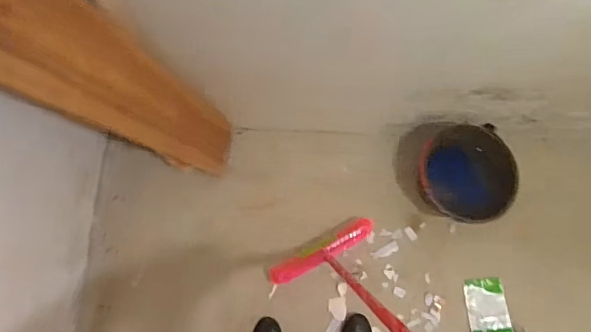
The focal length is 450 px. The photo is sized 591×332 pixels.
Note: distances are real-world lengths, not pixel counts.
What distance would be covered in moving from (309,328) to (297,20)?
91.4 centimetres

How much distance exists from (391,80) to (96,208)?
0.967 m

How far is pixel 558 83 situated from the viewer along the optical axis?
120.3 centimetres

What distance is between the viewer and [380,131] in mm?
1406

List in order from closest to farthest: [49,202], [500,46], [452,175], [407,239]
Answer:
[49,202]
[500,46]
[452,175]
[407,239]

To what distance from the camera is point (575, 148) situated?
1.635 m

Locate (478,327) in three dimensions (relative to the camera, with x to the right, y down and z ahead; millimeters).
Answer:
(571, 504, 1408)

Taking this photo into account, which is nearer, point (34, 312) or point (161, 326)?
point (34, 312)

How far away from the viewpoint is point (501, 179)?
1.278m

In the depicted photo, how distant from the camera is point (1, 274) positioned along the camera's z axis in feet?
3.094

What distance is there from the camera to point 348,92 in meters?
1.371

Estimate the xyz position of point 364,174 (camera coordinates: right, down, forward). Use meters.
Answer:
(0.220, 0.027, 1.427)

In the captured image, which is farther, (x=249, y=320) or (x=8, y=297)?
(x=249, y=320)

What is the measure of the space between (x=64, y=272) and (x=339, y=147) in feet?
2.783

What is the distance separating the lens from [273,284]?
1386 mm

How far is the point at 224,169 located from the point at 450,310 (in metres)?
0.843

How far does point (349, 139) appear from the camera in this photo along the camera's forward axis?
140.5 cm

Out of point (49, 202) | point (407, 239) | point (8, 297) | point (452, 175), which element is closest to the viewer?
point (8, 297)

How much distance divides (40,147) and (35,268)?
286 mm

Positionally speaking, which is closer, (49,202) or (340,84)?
(49,202)

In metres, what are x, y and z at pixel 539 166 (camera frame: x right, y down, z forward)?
(0.902, -0.001, 1.667)

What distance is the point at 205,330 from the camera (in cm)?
134.9

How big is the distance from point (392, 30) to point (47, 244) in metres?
1.063
